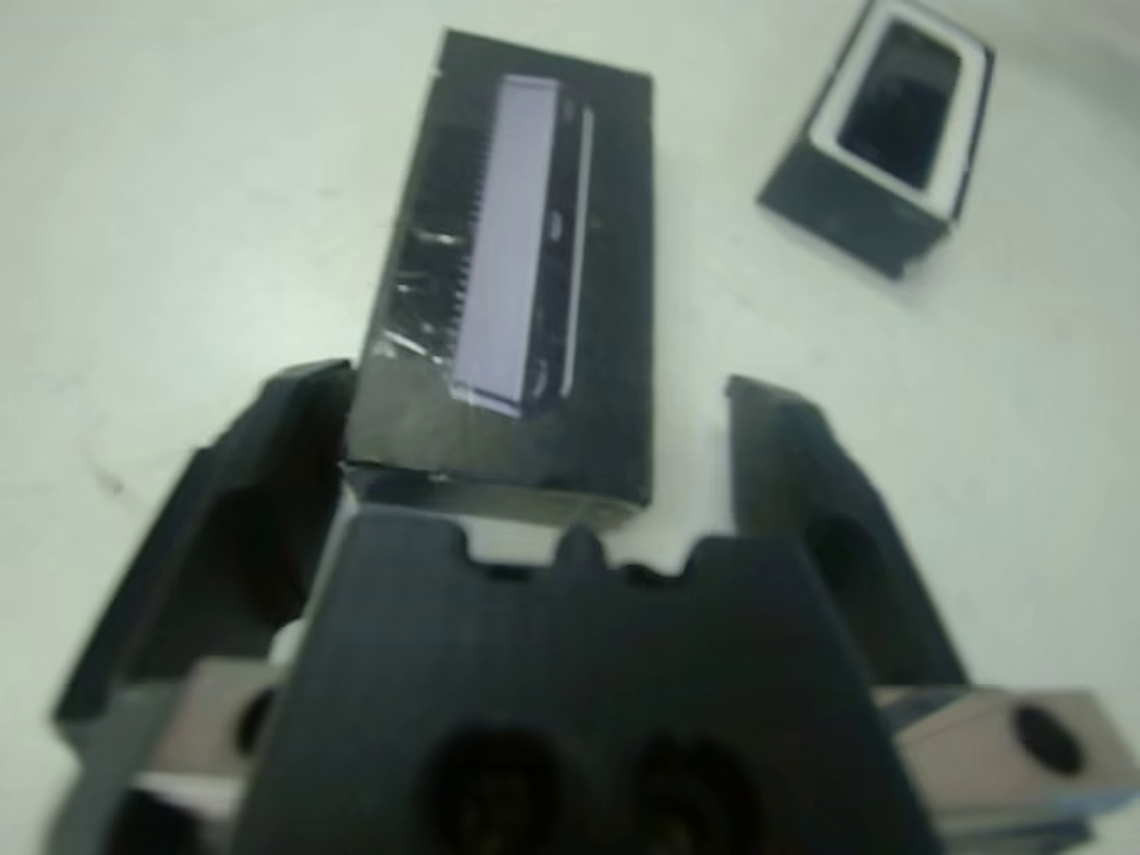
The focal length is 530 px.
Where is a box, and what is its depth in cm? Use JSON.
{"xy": [504, 401], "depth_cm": 9.2}
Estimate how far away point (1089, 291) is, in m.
0.17
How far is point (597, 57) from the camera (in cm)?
17.3
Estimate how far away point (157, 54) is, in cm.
14.4
